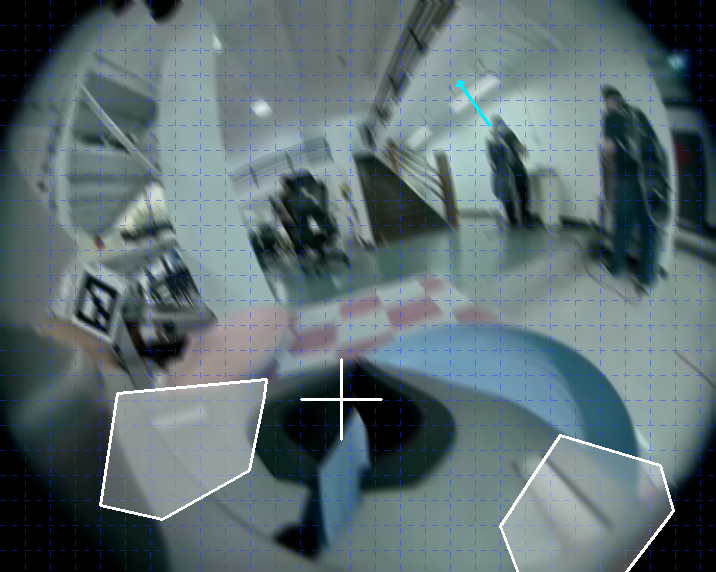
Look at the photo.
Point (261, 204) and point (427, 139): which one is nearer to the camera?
point (427, 139)
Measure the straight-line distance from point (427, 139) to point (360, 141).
approximately 2.88 m
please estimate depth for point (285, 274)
approximately 2.54 m
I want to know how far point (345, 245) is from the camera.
approximately 3.34 m
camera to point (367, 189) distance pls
approximately 2.31 m
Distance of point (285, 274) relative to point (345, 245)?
approximately 1.34 m
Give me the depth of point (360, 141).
approximately 5.48 m
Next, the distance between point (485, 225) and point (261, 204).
approximately 6.63 m
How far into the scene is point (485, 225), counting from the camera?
approximately 2.20 m
